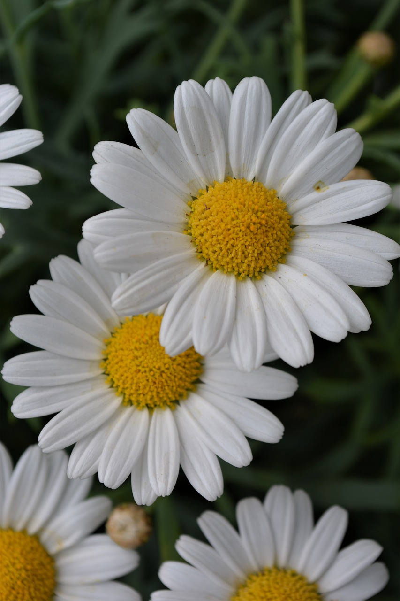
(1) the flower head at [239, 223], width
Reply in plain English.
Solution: About 4.1 centimeters across.
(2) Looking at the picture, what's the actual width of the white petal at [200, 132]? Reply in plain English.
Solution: roughly 0.5 centimeters
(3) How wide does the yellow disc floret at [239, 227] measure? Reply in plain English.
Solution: Close to 1.4 centimeters.
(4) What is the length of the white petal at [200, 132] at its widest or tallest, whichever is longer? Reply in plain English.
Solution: I'd put the white petal at [200, 132] at 1.3 centimeters.
